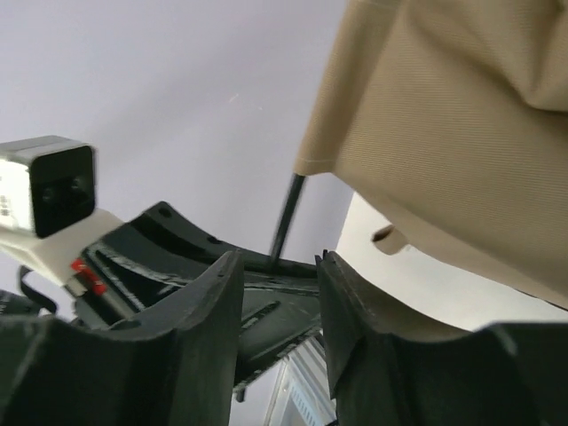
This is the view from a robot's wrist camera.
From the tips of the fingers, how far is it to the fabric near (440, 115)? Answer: Measured at the fingertips, my distance to the fabric near (440, 115) is 8.2 cm.
